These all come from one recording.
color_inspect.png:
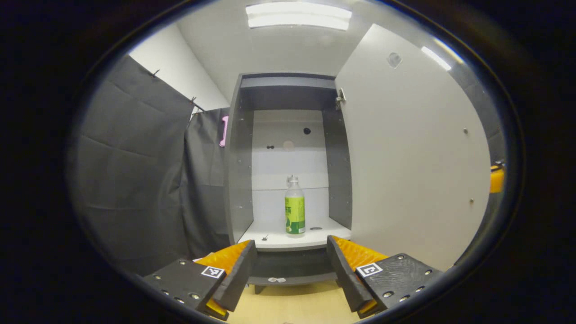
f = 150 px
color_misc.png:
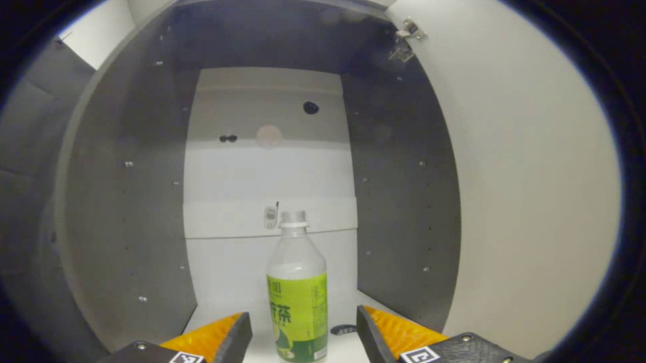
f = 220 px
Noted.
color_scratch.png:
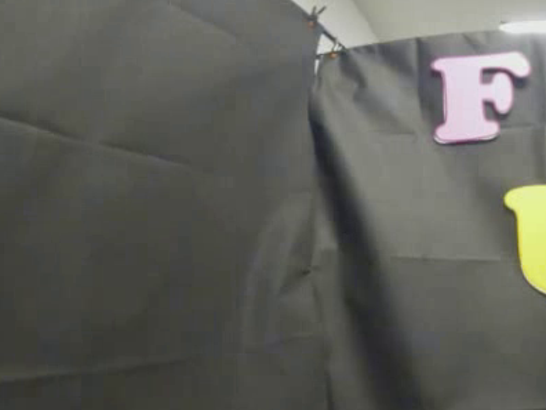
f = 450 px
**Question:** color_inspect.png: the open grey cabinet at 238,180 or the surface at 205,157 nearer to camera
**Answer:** open grey cabinet at 238,180

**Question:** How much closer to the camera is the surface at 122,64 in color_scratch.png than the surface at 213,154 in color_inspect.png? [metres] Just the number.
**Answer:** 0.238

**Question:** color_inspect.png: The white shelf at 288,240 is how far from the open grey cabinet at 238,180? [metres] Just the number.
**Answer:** 0.254

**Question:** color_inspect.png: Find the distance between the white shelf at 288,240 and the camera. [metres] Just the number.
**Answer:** 0.359

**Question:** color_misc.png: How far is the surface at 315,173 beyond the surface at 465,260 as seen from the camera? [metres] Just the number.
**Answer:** 0.257

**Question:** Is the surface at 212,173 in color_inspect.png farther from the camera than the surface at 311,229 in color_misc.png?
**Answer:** yes

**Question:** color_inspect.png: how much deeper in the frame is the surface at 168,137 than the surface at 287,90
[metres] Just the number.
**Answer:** 0.292

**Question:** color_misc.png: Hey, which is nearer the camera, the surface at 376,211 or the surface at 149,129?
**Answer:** surface at 149,129

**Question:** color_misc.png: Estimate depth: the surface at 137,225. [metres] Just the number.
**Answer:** 0.160

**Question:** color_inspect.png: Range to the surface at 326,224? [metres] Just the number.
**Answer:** 0.487

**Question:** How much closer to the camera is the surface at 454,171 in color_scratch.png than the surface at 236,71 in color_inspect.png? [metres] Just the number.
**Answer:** 0.672

